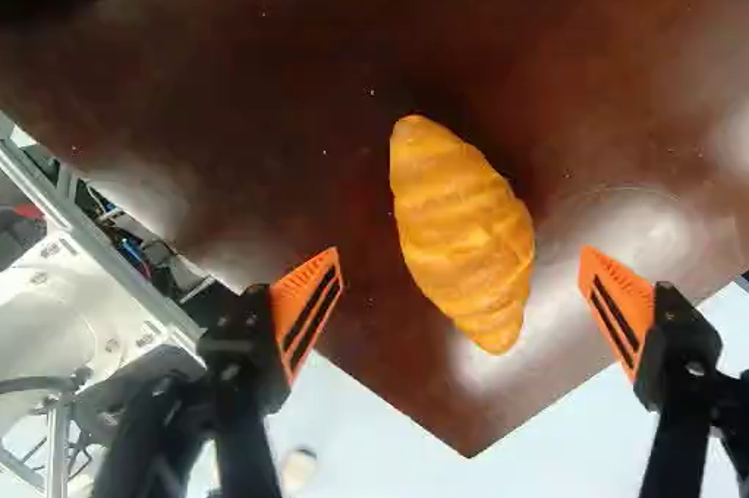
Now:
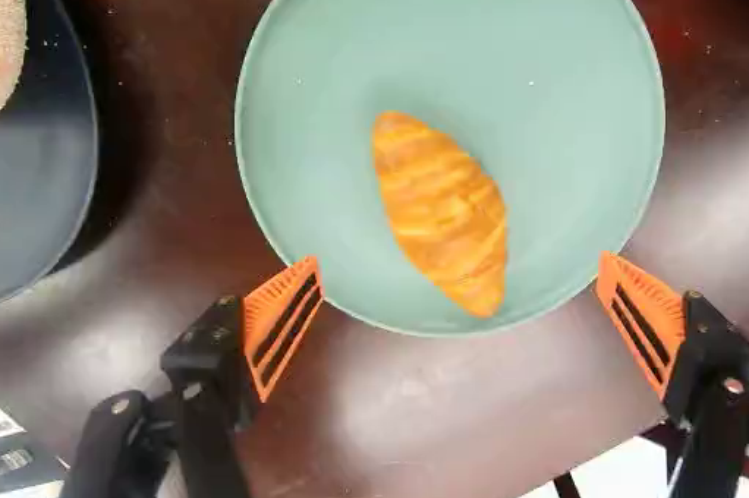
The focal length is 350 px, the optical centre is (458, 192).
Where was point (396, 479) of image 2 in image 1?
[612, 218]
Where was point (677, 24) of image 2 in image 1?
out of view
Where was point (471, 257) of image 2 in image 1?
moved
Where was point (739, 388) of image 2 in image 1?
on the gripper
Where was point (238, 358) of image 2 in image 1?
on the gripper
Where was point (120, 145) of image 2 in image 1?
out of view
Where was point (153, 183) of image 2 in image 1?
out of view
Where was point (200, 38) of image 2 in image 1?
out of view
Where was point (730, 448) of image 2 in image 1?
on the gripper
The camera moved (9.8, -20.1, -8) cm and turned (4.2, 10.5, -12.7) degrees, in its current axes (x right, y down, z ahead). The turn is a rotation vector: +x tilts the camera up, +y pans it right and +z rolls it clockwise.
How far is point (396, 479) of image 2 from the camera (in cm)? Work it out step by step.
In image 1: (612, 218)
Lens distortion: small
With the camera's turn undone = (612, 218) rotated by (-4.2, -10.5, 12.7) degrees = (531, 266)
Parallax in y = 266 - 479 = -213 px
Pixels from centre = 266 - 192 = 74 px
Depth = (focal length * move down - pixels from centre * move ahead) / parallax = (350 * (-20.1) - 74 * (-8)) / (-213) = (-7035 - (-592)) / (-213) = -6443 / (-213) = 30.2 cm
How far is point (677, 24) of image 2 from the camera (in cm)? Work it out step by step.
In image 1: out of view, so can't triangulate
Depth by eye: about 22.5 cm
